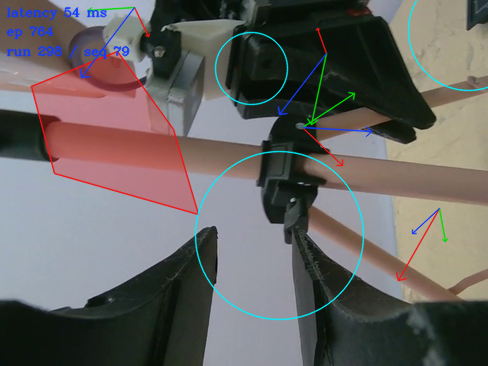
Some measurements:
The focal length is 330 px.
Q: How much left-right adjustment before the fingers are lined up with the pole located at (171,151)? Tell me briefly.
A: Something like 0.041 m left.
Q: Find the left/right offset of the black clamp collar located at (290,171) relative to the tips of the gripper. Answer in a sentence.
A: That's 0.017 m right.
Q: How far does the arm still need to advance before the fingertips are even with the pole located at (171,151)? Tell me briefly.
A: Roughly 0.039 m ahead of the tips.
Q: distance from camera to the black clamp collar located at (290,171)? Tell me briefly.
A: 0.155 m.
